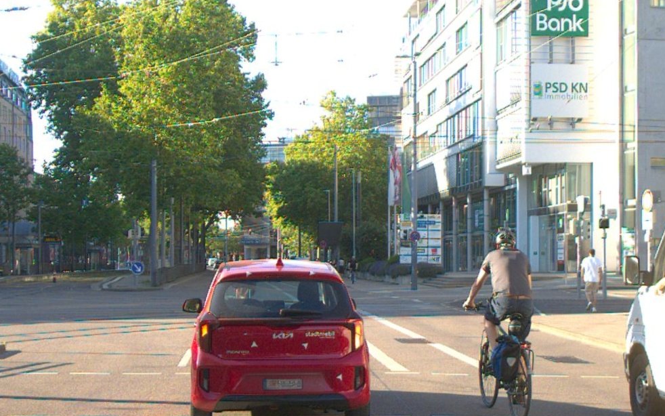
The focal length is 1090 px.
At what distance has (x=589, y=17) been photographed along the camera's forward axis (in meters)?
66.7

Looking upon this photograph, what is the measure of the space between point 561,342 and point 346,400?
1257 centimetres

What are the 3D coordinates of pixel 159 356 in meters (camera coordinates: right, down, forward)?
(-2.71, 2.21, 17.09)

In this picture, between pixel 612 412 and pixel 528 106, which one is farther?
pixel 528 106

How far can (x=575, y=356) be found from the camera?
714 inches

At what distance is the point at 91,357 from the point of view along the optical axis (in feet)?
55.1

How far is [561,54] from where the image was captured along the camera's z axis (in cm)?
6647

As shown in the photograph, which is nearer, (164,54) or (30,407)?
(30,407)

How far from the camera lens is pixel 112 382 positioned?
13.4 metres

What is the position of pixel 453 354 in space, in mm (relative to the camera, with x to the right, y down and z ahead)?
(1984, 2294, 17826)

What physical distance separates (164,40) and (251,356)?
55222 millimetres

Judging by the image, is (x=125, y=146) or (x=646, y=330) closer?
(x=646, y=330)

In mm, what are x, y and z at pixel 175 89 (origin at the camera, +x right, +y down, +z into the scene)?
(-8697, -6235, 60896)

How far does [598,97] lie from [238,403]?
60430 millimetres

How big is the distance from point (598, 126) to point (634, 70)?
5.67m

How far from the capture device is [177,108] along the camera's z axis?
6187cm

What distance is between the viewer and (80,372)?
14642 mm

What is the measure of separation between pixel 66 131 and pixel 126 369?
67024 mm

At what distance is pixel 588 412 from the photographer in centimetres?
1118

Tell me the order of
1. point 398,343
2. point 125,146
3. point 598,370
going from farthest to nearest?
point 125,146 → point 398,343 → point 598,370

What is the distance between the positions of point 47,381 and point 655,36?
177 feet

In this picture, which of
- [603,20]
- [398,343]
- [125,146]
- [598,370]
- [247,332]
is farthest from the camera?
[603,20]

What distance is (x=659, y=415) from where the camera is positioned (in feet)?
33.1
